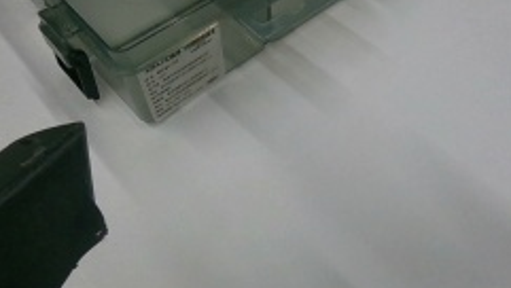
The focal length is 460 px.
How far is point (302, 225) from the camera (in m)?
0.15
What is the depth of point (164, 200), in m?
0.16
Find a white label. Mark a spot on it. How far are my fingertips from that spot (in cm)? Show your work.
Where the fingertips would meet: pixel (313, 138), depth ≈ 11.2 cm
White label: pixel (183, 75), depth ≈ 17.1 cm
Forward = object depth - fingertip depth = 17.1 - 11.2 = 5.9 cm
Right of the fingertips ≈ -4.4 cm
Down from the fingertips ≈ -2.0 cm
Distance = √(forward² + right² + down²) = √(5.9² + (-4.4)² + (-2.0)²) = 7.6 cm
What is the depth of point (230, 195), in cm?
16.0
